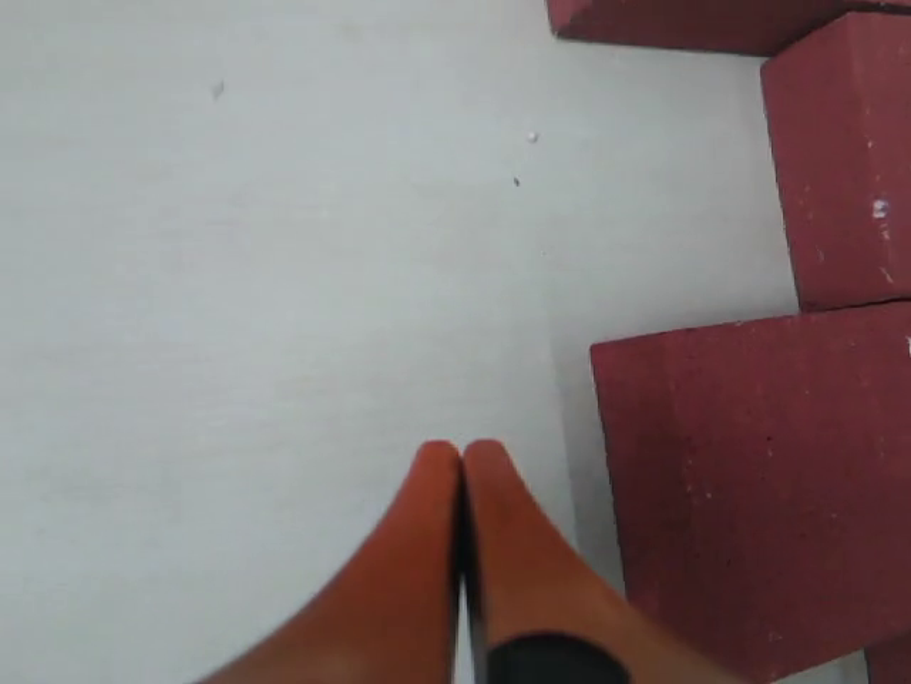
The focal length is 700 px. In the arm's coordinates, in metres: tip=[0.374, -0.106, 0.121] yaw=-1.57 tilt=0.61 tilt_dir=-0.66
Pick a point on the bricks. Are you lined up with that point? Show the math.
Bricks: at (755, 486)
Where the gripper would land if lowered straight down: (308, 442)
Error right in the picture ≈ 0.141 m
Error up in the picture ≈ -0.014 m
Picture right, in the arm's axes = (cos(yaw), sin(yaw)) = (cos(-1.57), sin(-1.57)) = (0.001, -1.000)
Picture up, in the arm's axes = (-sin(yaw), cos(yaw)) = (1.000, 0.001)
Move = error right · picture right + error up · picture up = 0.141 · (0.001, -1.000) + (-0.014) · (1.000, 0.001) = (-0.014, -0.141) m
New position = tip + move = (0.374, -0.106) + (-0.014, -0.141) = (0.360, -0.247) m
Distance to move = √((-0.014)² + (-0.141)²) = 0.142 m
Lined up (within 0.02 m)? 0.142 ≥ 0.02, so no
